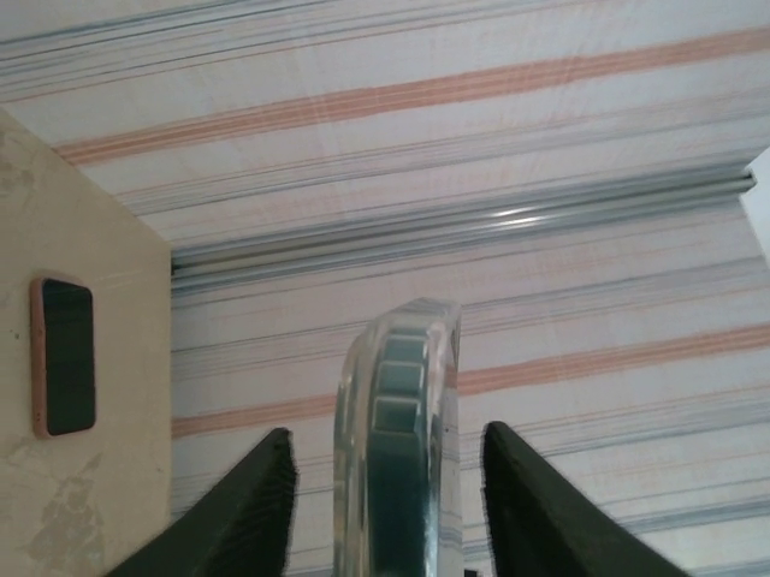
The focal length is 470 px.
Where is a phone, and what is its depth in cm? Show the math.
Pixel: (60, 303)
Edges: (60, 280), (65, 435)
Apparent size = sqrt((65 - 60)^2 + (435 - 280)^2) = 155 px
Physical size: about 14.8 cm
Distance from the camera = focal length * physical size / apparent size = 470 * 14.8 / 155 = 44.9 cm
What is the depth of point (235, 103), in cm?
47.5
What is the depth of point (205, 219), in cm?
67.8
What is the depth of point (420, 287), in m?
0.760
